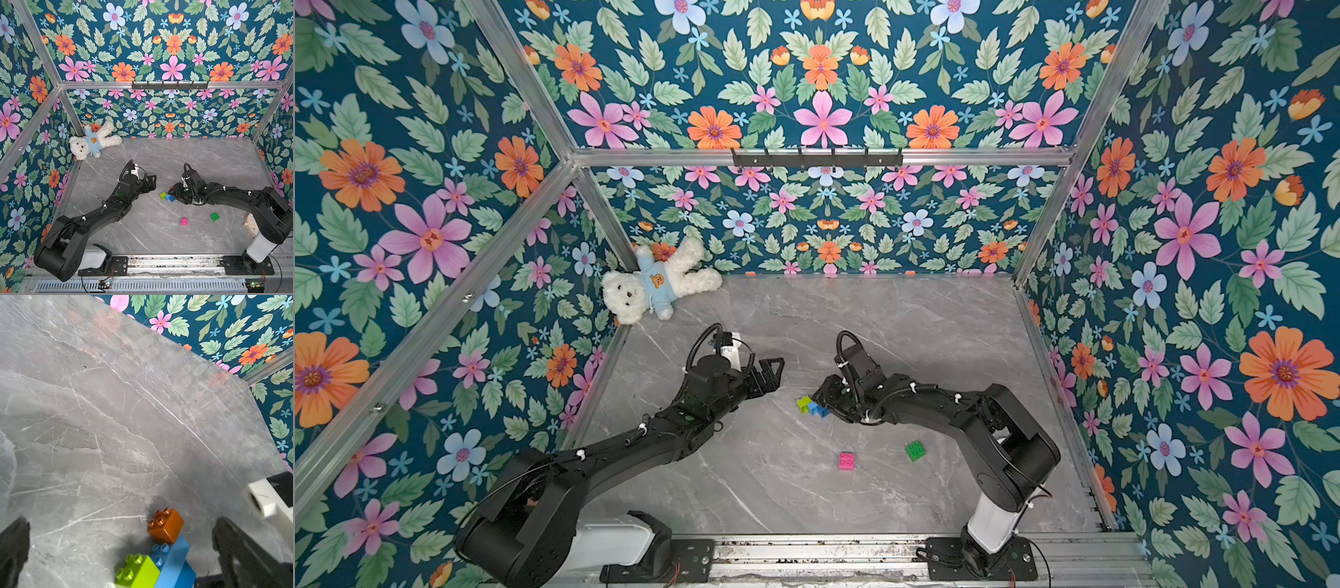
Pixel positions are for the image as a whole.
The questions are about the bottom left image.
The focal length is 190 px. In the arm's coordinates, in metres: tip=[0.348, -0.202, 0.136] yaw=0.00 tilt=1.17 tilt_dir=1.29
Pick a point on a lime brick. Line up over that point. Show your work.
Lime brick: pixel (136, 571)
Spot straight below the gripper: (55, 543)
Error right in the picture: about 0.073 m
Error up in the picture: about -0.020 m
Picture right, in the arm's axes = (cos(yaw), sin(yaw)) = (cos(0.00), sin(0.00)) = (1.000, 0.000)
Picture up, in the arm's axes = (-sin(yaw), cos(yaw)) = (0.000, 1.000)
Move = error right * picture right + error up * picture up = 0.073 * (1.000, 0.000) + (-0.020) * (0.000, 1.000) = (0.073, -0.020) m
Target = tip + move = (0.348, -0.202) + (0.073, -0.020) = (0.421, -0.222) m
Length of the move = sqrt(0.073^2 + (-0.020)^2) = 0.076 m
Lined up before moving (within 0.02 m)? 0.076 >= 0.02, so no
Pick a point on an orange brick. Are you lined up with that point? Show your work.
Orange brick: pixel (166, 524)
Spot straight below the gripper: (55, 543)
Error right in the picture: about 0.112 m
Error up in the picture: about 0.019 m
Picture right, in the arm's axes = (cos(yaw), sin(yaw)) = (cos(0.00), sin(0.00)) = (1.000, 0.000)
Picture up, in the arm's axes = (-sin(yaw), cos(yaw)) = (0.000, 1.000)
Move = error right * picture right + error up * picture up = 0.112 * (1.000, 0.000) + 0.019 * (0.000, 1.000) = (0.112, 0.019) m
Target = tip + move = (0.348, -0.202) + (0.112, 0.019) = (0.460, -0.183) m
Length of the move = sqrt(0.112^2 + 0.019^2) = 0.114 m
Lined up (within 0.02 m)? 0.114 >= 0.02, so no
